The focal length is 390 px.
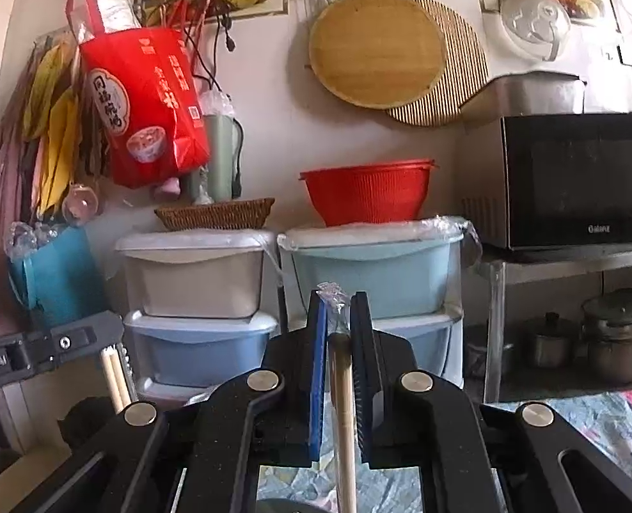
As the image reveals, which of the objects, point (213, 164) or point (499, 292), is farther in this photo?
point (213, 164)

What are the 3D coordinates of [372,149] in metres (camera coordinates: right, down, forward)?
(0.151, -0.284, 1.017)

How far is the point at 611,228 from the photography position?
591 millimetres

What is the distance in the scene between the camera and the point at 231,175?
1.02m

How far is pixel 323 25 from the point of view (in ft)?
3.12

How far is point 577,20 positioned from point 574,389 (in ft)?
3.79

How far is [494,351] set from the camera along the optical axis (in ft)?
2.23

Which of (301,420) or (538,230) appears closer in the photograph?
(301,420)

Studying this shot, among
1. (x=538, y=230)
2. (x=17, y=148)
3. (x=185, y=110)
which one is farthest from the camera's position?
(x=17, y=148)

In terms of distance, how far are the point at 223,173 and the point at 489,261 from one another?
693 mm

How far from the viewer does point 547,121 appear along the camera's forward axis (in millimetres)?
612

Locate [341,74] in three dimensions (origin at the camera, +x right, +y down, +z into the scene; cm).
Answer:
(6.5, -47.6, 95.3)

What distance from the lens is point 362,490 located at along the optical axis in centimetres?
42.6

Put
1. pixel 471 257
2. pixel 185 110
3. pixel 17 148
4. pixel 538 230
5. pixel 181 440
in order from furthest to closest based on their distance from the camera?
pixel 17 148, pixel 185 110, pixel 471 257, pixel 538 230, pixel 181 440

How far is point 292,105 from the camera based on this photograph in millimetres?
1014

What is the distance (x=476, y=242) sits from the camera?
2.332 feet

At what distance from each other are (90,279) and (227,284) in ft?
1.83

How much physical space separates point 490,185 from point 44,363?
800 mm

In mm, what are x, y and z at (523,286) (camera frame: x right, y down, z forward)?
(608, 102, 1045)

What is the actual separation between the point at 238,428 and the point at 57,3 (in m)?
1.66

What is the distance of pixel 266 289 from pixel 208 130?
45.6 cm

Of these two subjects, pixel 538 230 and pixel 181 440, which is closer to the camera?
pixel 181 440

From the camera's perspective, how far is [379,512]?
0.38 meters
